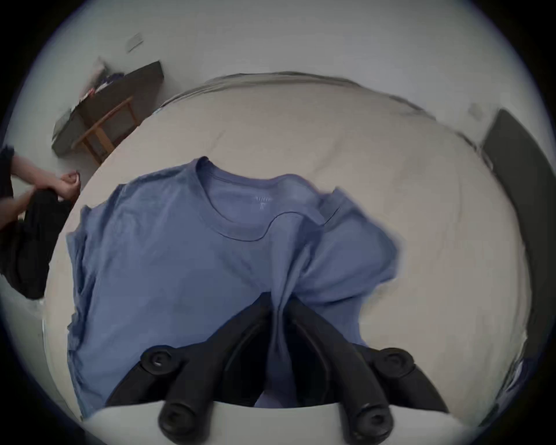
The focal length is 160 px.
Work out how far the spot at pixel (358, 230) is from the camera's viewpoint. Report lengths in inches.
6.7 in
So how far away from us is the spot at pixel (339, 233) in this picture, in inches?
6.7 in
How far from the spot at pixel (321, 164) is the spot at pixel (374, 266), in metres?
0.174 m
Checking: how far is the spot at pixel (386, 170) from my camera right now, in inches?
9.7 in
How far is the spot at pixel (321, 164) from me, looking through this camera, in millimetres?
249 mm
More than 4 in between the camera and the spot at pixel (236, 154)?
yes
